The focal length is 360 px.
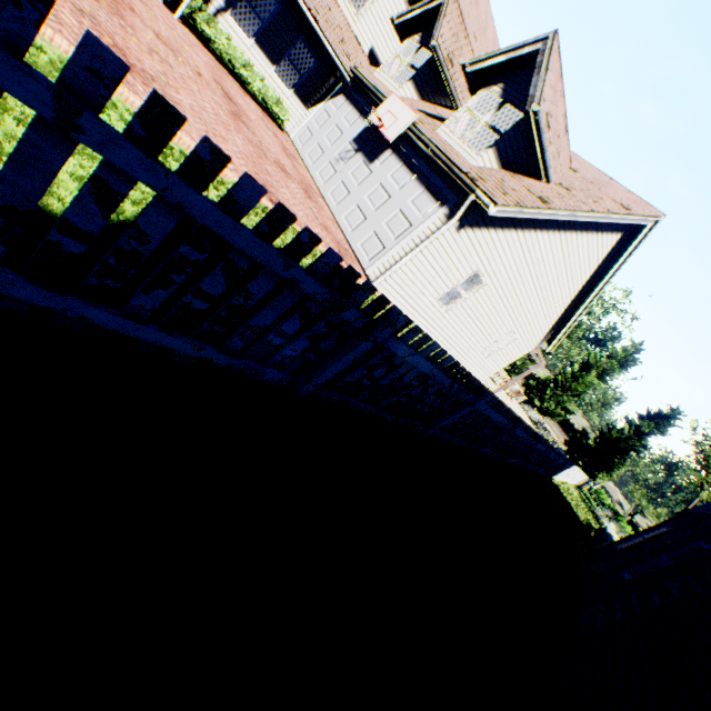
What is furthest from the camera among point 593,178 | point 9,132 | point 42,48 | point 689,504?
point 689,504

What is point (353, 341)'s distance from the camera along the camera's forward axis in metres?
2.79

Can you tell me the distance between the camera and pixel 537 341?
1617 cm

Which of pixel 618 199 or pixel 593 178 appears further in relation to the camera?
pixel 593 178

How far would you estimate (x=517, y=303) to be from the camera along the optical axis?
508 inches

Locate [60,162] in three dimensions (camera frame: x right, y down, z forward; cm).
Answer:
(-108, -71, 130)

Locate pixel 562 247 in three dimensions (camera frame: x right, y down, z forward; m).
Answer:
(6.51, -3.40, 11.16)

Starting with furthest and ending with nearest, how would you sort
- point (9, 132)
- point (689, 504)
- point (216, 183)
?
point (689, 504) → point (216, 183) → point (9, 132)

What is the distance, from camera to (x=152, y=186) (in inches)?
56.4

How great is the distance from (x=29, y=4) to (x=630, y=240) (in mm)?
15144

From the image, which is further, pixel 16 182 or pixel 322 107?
pixel 322 107

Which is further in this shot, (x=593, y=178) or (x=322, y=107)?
(x=322, y=107)

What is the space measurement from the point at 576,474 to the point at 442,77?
78.1 ft

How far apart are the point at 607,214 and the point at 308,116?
38.3 feet

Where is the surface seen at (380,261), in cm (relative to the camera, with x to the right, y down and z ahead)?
(69, -261, 988)

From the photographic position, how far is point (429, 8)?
38.5 feet

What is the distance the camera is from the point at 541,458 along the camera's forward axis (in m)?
11.8

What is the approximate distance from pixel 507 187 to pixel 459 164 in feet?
4.41

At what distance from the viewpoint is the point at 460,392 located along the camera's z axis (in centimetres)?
442

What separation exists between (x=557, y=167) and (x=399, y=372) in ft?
34.2

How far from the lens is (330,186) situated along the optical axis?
40.4 feet

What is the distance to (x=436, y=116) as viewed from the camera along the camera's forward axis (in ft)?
38.4

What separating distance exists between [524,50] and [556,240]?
16.1 ft
